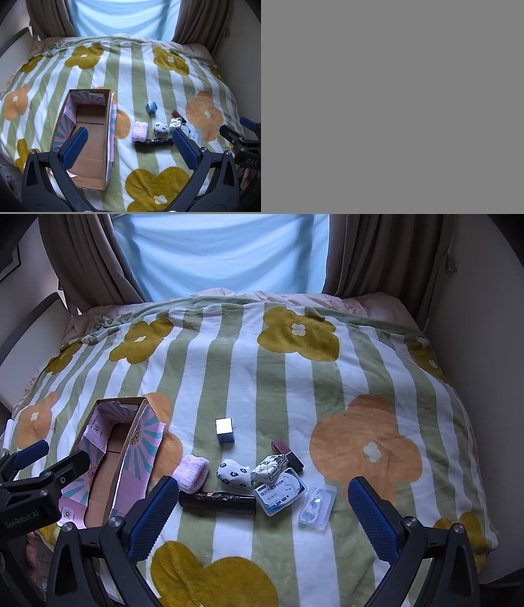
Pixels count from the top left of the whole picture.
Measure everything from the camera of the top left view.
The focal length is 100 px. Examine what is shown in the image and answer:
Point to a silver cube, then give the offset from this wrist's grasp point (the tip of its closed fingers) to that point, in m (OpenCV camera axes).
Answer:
[151, 108], offset (0.080, -0.033, 0.258)

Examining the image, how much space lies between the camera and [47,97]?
398 millimetres

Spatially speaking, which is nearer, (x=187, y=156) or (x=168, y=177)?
(x=187, y=156)

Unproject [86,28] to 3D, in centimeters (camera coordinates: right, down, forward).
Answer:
(-41.7, -74.9, 64.0)

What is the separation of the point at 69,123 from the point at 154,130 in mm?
324

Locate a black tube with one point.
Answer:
(154, 143)

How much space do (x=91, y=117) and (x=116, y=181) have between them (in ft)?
0.853

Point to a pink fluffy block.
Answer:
[140, 133]

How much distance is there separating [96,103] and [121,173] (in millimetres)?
282

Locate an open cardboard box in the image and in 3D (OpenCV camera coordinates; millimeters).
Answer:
[91, 130], at (-151, 87, 352)

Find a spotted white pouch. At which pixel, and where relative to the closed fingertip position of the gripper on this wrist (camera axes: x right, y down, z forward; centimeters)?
[160,128], offset (11.0, 4.2, 22.0)

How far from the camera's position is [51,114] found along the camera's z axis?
1.196 feet

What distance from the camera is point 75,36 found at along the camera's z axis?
2.173 ft

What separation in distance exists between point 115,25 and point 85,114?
0.863 metres

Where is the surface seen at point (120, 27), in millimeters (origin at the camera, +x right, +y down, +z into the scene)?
(-104, -767, 717)

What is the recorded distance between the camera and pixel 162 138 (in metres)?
0.352

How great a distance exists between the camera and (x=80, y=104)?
0.381 meters

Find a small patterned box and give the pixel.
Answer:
(175, 123)

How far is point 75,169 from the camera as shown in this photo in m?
0.255

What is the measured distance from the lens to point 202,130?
1.242 feet

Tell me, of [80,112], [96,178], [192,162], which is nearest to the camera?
[192,162]

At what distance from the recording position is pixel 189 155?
73mm

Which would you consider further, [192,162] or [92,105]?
[92,105]
